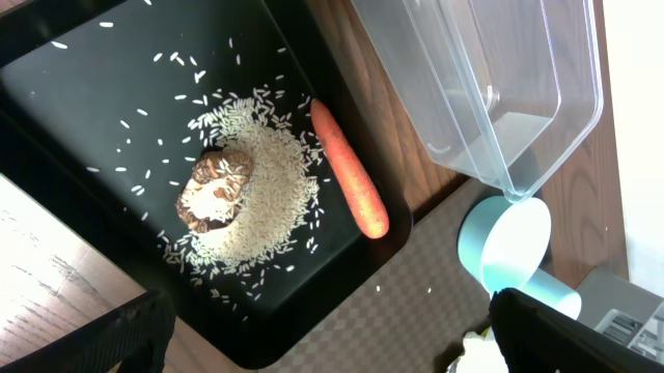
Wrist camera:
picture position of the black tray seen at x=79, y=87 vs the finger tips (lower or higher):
higher
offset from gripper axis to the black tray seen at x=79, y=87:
left: 151 mm, up: 38 mm
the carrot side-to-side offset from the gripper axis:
right: 22 mm
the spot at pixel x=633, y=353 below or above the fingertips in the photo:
below
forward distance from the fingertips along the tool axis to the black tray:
133 mm
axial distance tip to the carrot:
184 mm
